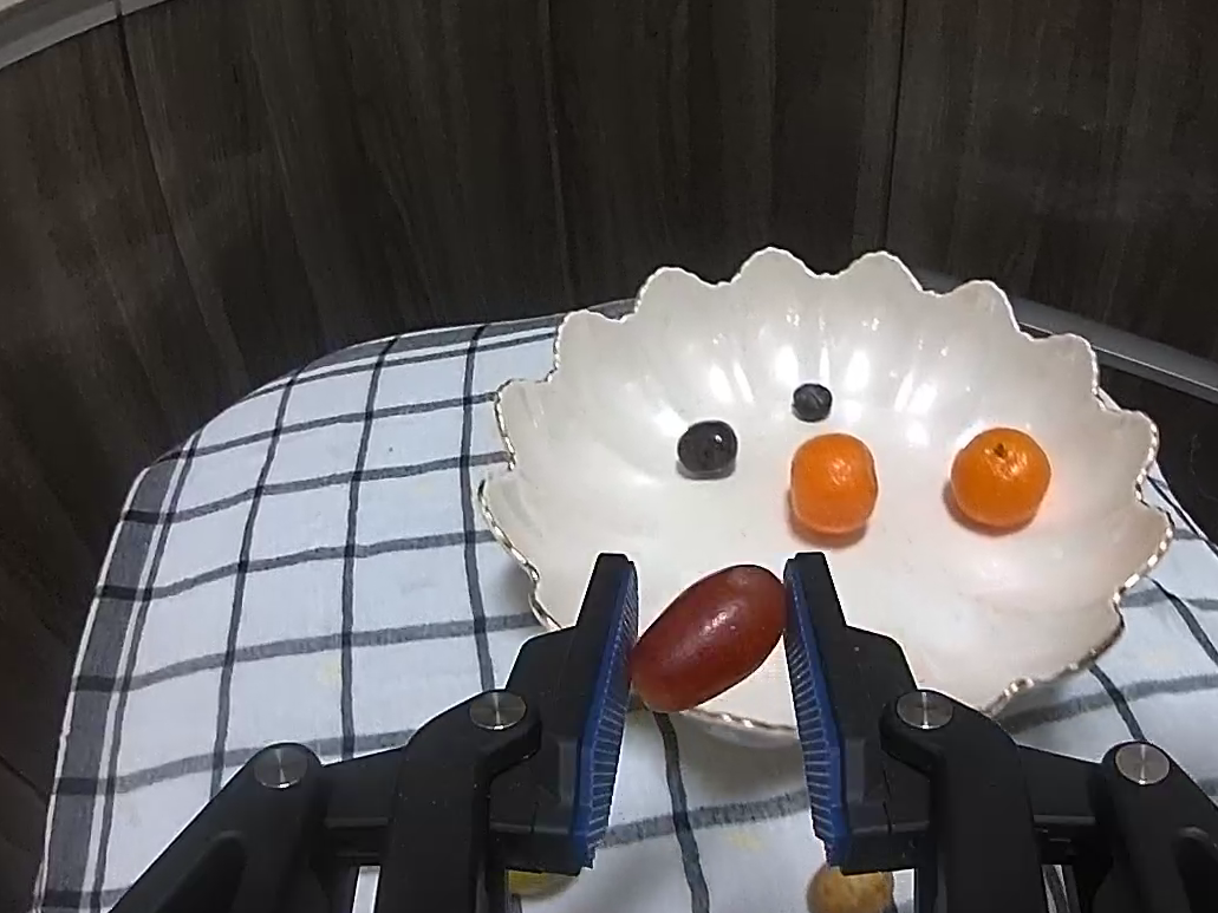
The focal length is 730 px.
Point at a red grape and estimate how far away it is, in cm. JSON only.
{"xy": [709, 638], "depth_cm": 10.8}
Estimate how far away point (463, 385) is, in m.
0.42
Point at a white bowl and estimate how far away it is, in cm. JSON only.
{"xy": [597, 356], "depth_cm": 35.7}
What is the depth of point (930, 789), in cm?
6.6
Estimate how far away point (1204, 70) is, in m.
0.40
